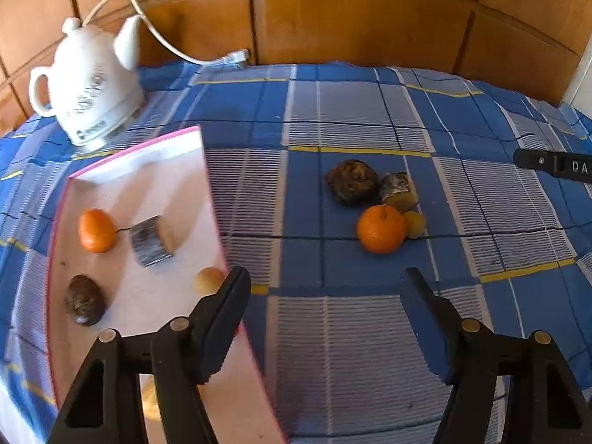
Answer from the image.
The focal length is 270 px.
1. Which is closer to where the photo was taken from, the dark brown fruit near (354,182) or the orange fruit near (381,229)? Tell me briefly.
Going with the orange fruit.
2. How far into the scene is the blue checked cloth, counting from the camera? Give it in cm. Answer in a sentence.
Its depth is about 22.1 cm.
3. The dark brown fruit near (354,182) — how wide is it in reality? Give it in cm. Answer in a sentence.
I'd put it at 4.4 cm.
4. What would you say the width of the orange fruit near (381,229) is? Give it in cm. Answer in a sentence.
It measures about 3.9 cm.
